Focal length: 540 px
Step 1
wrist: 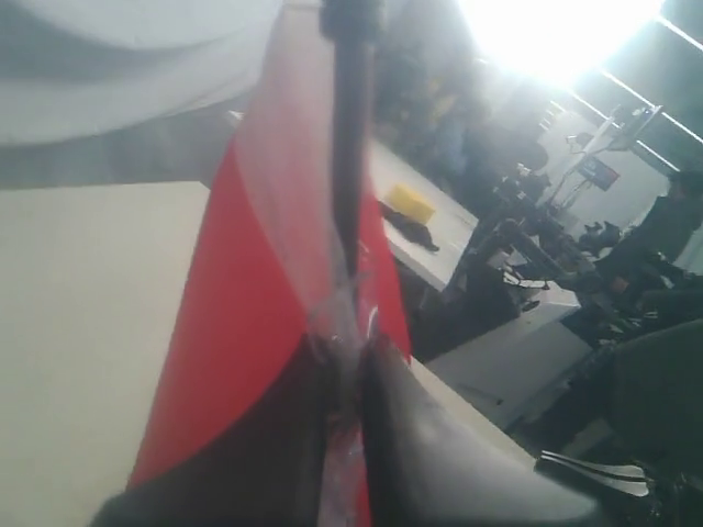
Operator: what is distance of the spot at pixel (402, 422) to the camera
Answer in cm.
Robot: 7.9
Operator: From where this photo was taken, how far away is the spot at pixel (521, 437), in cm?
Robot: 188.0
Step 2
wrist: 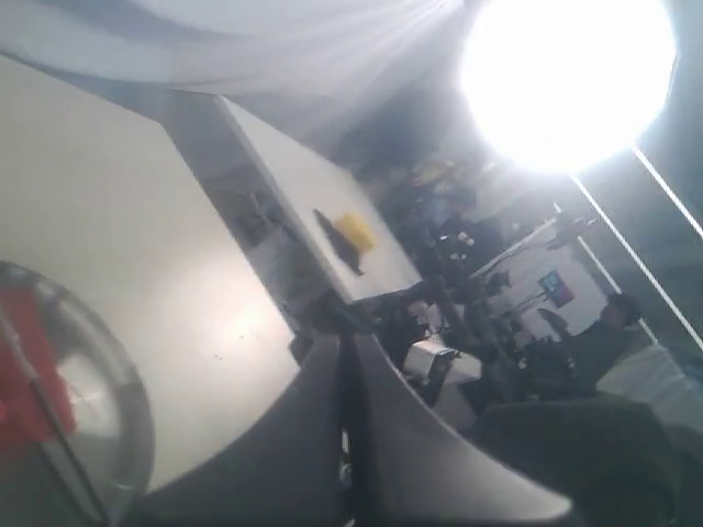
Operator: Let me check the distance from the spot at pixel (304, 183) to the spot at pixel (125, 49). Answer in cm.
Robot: 69.6
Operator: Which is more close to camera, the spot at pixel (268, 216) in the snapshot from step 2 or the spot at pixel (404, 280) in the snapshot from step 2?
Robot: spot at pixel (268, 216) in the snapshot from step 2
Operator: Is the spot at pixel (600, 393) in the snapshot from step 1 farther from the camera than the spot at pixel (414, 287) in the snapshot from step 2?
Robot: No
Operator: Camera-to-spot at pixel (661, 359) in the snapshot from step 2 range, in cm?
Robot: 437.0
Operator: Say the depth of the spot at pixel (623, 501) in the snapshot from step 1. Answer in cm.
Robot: 37.3
